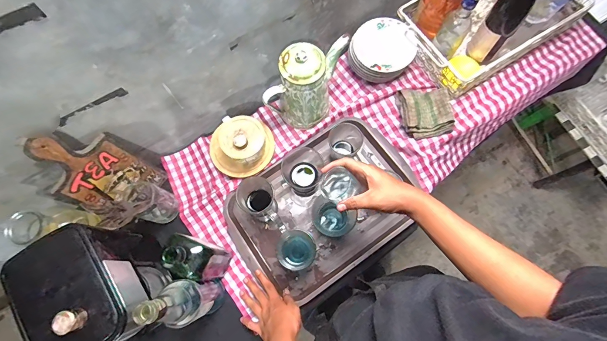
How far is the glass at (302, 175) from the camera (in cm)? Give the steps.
Edges: (302, 146), (302, 197)
Actual size ≈ 11.6 cm
Apparent size = 197 − 146 = 51 px
Focal length ≈ 310 px
Distance from the camera = focal length × actual size ÷ apparent size = 310 × 11.6 ÷ 51 = 70.5 cm
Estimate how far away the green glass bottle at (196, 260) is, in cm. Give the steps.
Edges: (163, 249), (226, 271)
Actual size ≈ 13.2 cm
Apparent size = √((226 − 163)² + (271 − 249)²) = 67 px
Distance from the camera = focal length × actual size ÷ apparent size = 310 × 13.2 ÷ 67 = 61.1 cm
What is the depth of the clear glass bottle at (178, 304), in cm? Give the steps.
Edges: (139, 325), (219, 280)
Actual size ≈ 16.2 cm
Apparent size = √((219 − 139)² + (325 − 280)²) = 92 px
Distance from the camera = focal length × actual size ÷ apparent size = 310 × 16.2 ÷ 92 = 54.6 cm
